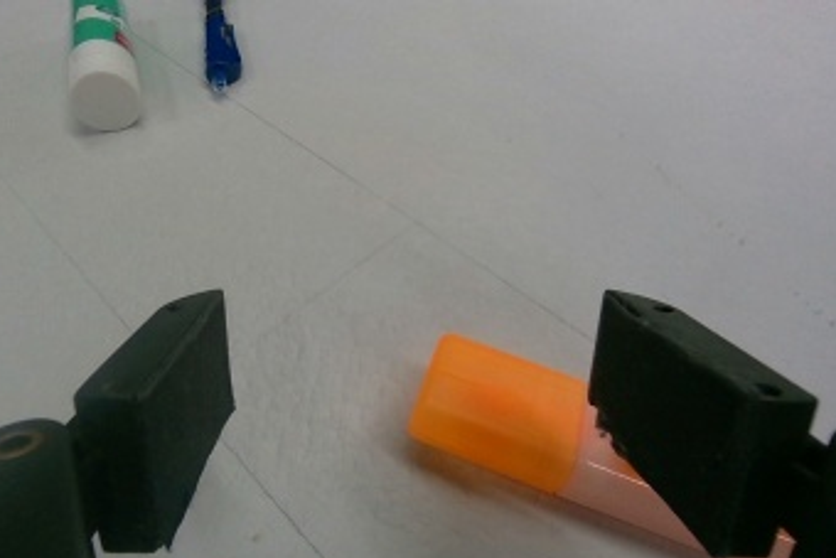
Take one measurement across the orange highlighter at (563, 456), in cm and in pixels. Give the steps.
True size ≈ 2.3 cm
Edge pixels: (549, 493), (587, 400)
Size in pixels = √((587 - 549)² + (493 - 400)²) = 100 px
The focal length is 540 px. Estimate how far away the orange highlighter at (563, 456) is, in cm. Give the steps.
Distance from the camera = focal length · true size / size in pixels = 540 · 2.3 / 100 = 12.4 cm
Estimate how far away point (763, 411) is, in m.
0.063
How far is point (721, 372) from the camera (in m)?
0.069
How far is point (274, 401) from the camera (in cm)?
14.1
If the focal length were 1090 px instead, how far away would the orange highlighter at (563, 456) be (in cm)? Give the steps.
Distance from the camera = focal length · true size / size in pixels = 1090 · 2.3 / 100 = 25.1 cm
